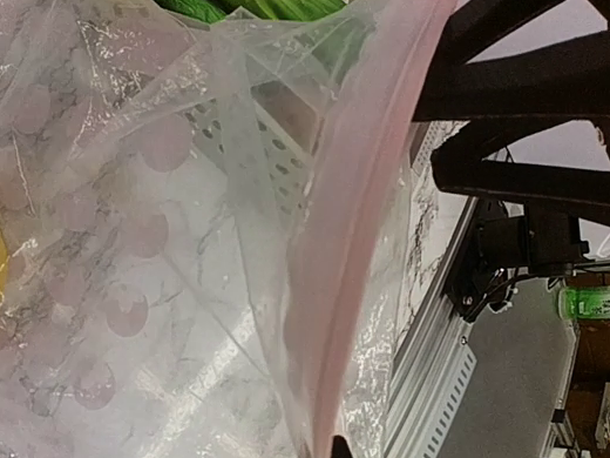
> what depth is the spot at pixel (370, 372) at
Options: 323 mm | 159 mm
323 mm
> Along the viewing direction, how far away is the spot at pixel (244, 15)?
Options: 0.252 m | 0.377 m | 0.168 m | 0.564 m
0.252 m
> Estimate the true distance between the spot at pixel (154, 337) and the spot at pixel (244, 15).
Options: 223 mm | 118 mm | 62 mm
223 mm
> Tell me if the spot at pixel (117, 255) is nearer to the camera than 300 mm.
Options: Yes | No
Yes
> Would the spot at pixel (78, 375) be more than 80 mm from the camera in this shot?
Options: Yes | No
Yes
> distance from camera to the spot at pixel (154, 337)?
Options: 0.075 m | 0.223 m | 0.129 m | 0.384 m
0.223 m
